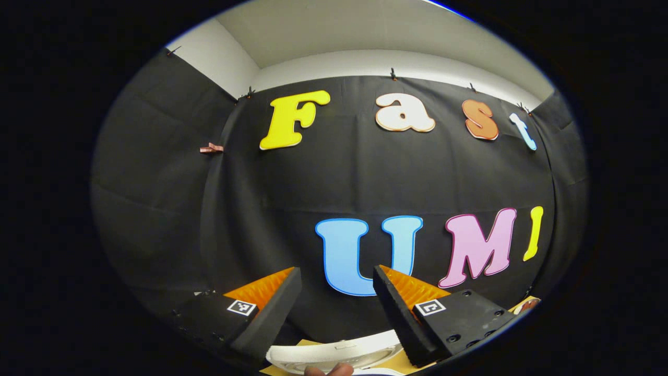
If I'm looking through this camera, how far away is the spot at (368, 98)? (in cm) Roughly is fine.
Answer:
58
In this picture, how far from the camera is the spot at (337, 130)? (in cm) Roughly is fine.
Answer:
57
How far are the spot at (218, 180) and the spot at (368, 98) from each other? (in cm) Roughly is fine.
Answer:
75
